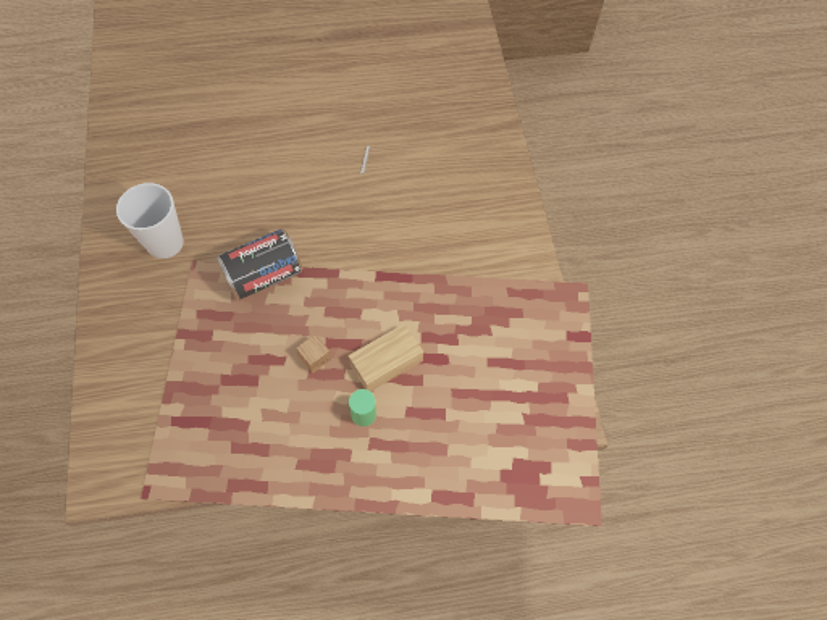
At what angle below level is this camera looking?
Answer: Approximately 64 deg.
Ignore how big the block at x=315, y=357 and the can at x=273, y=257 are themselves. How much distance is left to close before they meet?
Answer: Approximately 106mm.
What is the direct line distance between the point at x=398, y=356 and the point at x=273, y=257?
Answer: Approximately 237mm.
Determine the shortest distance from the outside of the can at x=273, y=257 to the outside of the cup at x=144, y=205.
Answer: Approximately 80mm.
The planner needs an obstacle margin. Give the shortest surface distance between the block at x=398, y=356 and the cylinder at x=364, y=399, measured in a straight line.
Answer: Approximately 15mm.
